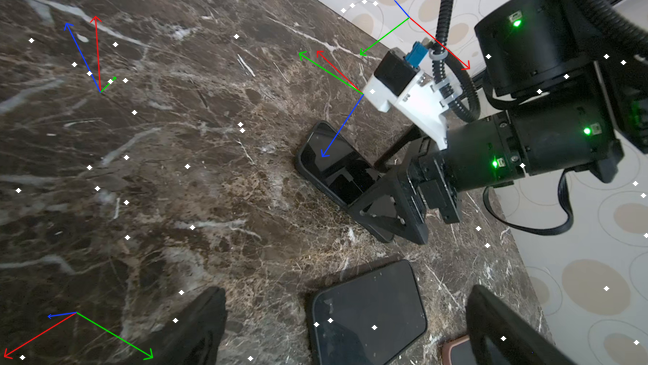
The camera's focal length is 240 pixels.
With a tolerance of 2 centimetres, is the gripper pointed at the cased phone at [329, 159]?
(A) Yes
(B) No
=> B
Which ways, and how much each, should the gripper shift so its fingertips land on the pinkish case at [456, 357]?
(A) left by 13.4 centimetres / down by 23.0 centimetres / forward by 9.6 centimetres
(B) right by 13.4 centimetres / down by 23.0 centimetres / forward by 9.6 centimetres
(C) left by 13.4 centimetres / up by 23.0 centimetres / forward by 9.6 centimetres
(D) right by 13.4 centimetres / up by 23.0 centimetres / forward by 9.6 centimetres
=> B
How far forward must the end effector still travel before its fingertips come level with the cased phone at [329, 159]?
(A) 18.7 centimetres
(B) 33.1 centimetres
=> A
